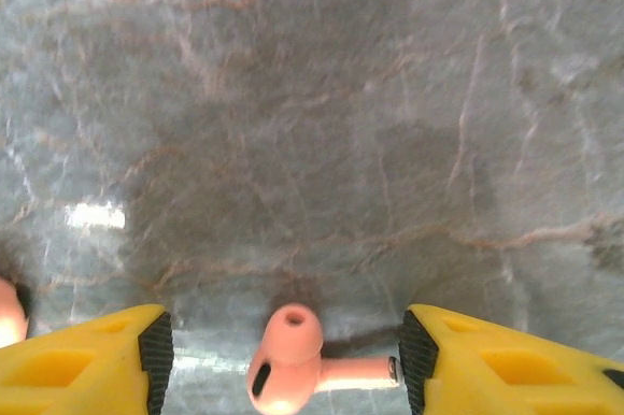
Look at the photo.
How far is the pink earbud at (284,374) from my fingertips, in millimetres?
11 millimetres

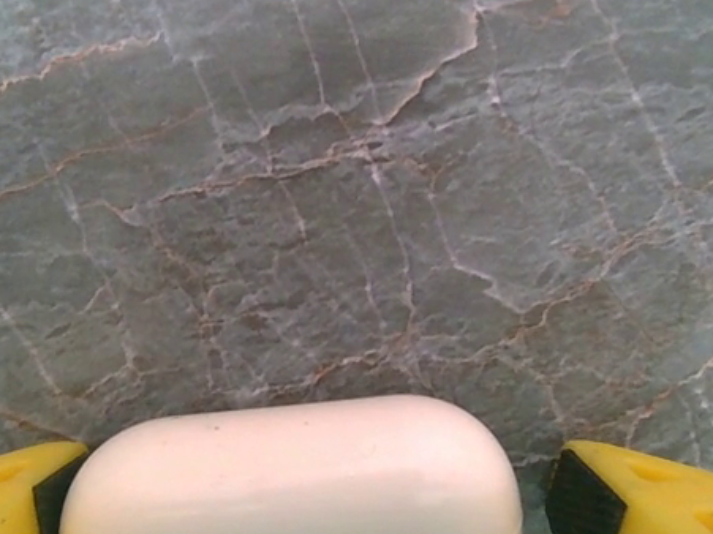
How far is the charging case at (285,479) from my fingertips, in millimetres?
22 millimetres

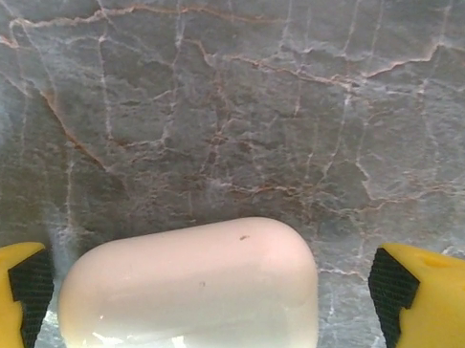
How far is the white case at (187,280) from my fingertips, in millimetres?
14 millimetres

